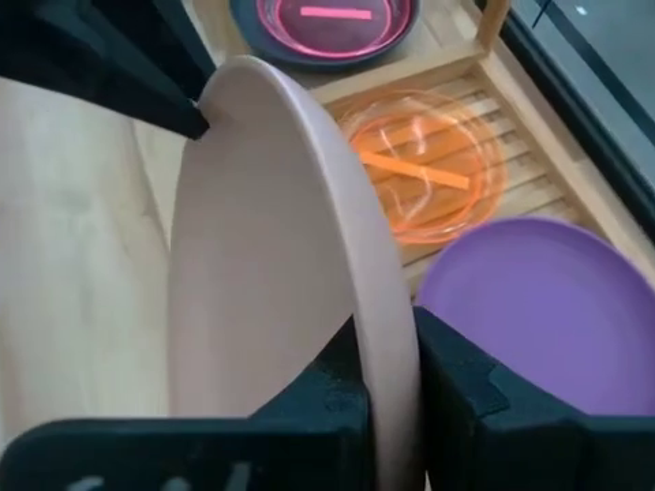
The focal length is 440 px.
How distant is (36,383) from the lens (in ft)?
1.095

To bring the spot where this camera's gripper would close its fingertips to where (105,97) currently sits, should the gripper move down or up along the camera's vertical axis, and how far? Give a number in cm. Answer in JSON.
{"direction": "up", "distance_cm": 7.0}

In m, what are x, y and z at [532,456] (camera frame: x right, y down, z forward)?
(0.022, 0.023, 0.046)

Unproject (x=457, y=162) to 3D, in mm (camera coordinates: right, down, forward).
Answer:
(120, -76, 403)

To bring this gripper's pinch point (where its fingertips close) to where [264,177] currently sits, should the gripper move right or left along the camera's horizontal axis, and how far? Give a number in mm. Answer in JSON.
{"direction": "left", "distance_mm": 39}

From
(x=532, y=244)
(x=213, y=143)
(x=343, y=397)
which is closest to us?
(x=343, y=397)

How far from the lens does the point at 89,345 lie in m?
0.344

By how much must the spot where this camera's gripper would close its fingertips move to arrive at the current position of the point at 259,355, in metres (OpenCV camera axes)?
(-0.044, 0.026, 0.076)

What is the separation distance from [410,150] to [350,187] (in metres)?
0.339

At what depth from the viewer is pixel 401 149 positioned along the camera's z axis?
40.9 centimetres

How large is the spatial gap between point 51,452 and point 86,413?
0.341 m

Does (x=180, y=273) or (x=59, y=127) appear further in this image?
(x=59, y=127)

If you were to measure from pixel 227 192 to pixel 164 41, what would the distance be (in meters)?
0.060

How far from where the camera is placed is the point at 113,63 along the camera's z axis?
14.5 centimetres

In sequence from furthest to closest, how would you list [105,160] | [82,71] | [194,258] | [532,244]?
[105,160] > [532,244] > [194,258] > [82,71]

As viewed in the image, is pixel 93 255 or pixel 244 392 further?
pixel 93 255

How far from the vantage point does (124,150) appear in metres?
0.414

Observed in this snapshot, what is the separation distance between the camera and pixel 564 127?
0.427 m

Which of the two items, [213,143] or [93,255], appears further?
[93,255]

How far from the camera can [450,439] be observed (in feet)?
0.226

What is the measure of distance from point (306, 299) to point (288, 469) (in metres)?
0.117

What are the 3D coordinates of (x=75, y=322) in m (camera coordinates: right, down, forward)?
(-0.193, 0.059, 0.351)

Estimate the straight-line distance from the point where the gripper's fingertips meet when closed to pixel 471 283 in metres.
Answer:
0.260

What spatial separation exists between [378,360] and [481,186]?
13.89 inches

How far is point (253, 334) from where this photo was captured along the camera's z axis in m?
0.191

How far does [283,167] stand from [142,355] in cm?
25.2

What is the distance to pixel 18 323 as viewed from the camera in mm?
352
